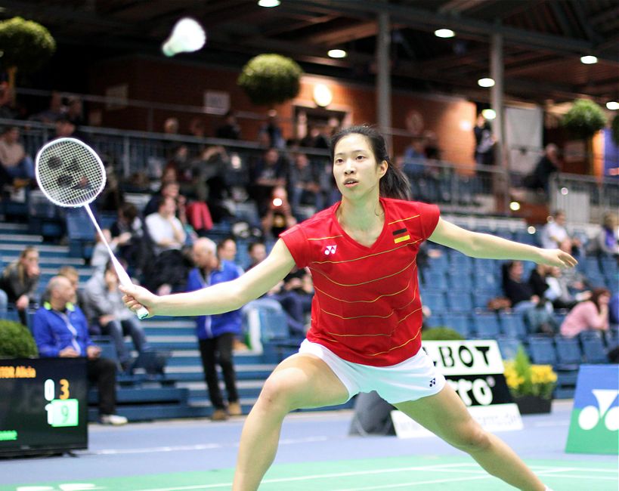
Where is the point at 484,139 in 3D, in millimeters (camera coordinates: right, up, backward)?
(3832, 2321, -22969)

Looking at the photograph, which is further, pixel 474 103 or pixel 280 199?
pixel 474 103

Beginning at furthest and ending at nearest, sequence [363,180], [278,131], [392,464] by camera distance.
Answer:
[278,131], [392,464], [363,180]

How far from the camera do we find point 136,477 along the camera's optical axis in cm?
775

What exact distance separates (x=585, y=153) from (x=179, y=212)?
15.1 metres

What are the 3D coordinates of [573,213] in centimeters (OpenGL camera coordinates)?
(595, 72, -2372)

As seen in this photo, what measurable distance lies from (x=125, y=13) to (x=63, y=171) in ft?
51.7

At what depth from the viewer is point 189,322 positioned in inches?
587

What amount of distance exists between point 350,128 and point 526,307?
13.4 metres

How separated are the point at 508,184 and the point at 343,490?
664 inches

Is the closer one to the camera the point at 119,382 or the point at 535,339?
the point at 119,382

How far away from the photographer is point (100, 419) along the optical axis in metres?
11.7

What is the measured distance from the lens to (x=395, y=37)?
77.0ft

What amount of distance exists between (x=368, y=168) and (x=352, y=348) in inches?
32.0

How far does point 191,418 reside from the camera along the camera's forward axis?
42.4 ft

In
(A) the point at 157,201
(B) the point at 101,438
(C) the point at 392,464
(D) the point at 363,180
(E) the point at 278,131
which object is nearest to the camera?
(D) the point at 363,180

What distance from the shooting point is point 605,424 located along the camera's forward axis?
9.23 m

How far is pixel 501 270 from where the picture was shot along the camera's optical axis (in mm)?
19172

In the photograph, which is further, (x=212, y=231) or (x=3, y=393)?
(x=212, y=231)

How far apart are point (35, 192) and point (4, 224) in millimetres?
651

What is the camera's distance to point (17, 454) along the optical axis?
873 cm

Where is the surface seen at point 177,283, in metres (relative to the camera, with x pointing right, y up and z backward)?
(-1.75, -0.51, -13.98)

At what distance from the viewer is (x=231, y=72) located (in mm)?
25328
